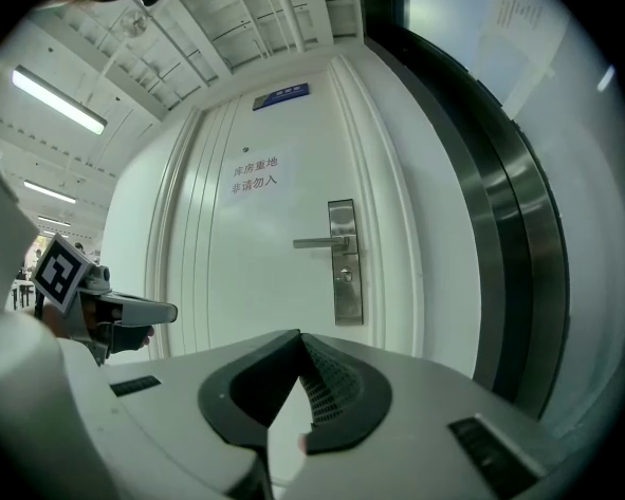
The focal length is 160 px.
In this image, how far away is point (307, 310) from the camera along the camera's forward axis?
1.341 ft

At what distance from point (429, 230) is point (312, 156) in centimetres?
42.2

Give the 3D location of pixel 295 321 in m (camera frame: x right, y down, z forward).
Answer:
(-0.045, 0.196, 0.409)

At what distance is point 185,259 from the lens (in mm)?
535

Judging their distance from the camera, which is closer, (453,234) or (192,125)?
(453,234)

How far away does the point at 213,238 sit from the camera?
20.46 inches

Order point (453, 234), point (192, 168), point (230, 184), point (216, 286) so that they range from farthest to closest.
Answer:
point (192, 168) → point (230, 184) → point (216, 286) → point (453, 234)

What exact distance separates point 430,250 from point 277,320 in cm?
44.3

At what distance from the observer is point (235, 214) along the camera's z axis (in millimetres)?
518

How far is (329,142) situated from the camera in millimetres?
497

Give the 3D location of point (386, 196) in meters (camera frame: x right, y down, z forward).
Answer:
(0.188, -0.137, 0.377)

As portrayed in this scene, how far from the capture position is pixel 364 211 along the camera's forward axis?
397 mm

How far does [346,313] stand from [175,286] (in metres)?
0.672

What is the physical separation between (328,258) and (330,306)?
126mm

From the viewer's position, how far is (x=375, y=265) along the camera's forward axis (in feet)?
1.201

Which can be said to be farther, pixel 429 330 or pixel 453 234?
pixel 453 234

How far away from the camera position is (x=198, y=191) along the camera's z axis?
59.0 centimetres

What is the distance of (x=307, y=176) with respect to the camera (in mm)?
487

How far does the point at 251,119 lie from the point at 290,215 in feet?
1.932

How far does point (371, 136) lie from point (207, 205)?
640 mm

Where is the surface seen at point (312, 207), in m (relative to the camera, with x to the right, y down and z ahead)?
(0.000, -0.125, 0.462)

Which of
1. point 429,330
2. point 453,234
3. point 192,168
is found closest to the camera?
point 429,330
